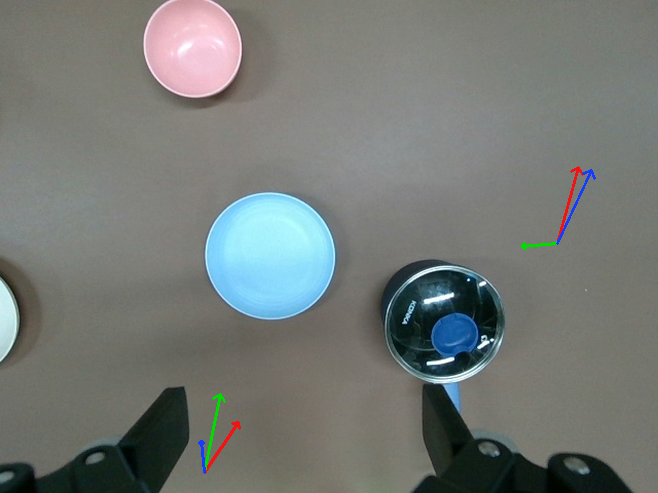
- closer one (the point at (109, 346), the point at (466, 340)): the point at (466, 340)
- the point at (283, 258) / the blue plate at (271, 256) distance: 1.8 cm
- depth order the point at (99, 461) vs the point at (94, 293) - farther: the point at (94, 293)
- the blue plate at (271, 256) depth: 63.2 cm
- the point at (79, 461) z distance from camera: 10.2 cm
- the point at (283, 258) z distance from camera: 63.3 cm
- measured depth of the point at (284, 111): 61.0 cm
